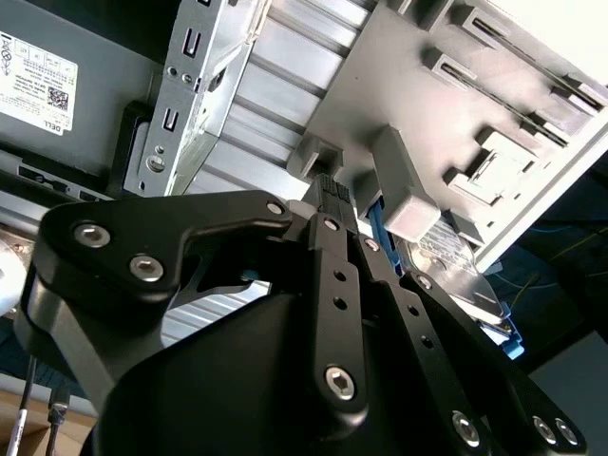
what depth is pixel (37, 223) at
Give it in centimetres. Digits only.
43.3
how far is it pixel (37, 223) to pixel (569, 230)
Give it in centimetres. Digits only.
158.9
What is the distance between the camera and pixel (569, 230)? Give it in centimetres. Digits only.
136.3
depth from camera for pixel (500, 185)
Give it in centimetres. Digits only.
36.2
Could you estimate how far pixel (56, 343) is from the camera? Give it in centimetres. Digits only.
8.0
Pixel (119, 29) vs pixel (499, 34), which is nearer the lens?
pixel (119, 29)
